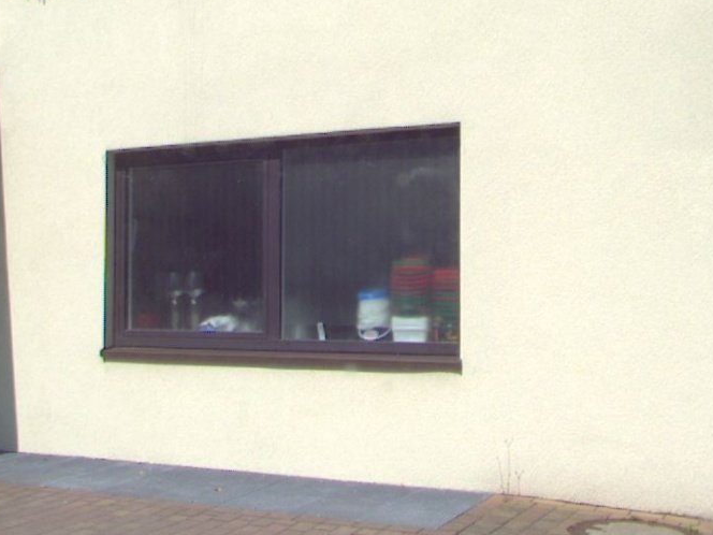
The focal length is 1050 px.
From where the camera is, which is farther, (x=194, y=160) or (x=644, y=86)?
(x=194, y=160)

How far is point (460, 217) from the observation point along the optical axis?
269 inches

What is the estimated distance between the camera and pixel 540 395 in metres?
6.64

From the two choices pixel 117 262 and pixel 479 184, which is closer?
pixel 479 184

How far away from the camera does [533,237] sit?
6687 millimetres

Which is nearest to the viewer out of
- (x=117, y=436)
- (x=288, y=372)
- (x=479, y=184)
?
(x=479, y=184)

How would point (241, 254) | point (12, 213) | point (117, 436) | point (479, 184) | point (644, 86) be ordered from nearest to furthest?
point (644, 86) → point (479, 184) → point (117, 436) → point (12, 213) → point (241, 254)

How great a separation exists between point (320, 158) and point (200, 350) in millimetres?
1682

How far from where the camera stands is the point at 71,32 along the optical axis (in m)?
8.40

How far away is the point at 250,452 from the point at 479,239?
225 centimetres

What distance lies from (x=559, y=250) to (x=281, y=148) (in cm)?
218

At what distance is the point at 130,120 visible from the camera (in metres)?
8.09

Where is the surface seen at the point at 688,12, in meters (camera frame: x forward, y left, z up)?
(6.32, -1.96, 1.45)

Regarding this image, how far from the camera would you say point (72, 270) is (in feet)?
27.4

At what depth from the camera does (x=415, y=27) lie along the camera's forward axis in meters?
7.07

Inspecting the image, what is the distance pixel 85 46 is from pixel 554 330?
434 centimetres

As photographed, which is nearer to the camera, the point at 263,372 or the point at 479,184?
the point at 479,184

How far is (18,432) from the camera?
852cm

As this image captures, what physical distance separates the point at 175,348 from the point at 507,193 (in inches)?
110

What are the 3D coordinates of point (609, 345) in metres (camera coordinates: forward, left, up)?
(6.47, -1.54, -0.46)

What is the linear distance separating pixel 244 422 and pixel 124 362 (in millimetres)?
1156

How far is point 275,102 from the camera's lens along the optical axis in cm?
753

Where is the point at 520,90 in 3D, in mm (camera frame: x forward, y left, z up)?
(6757, -1036, 1081)
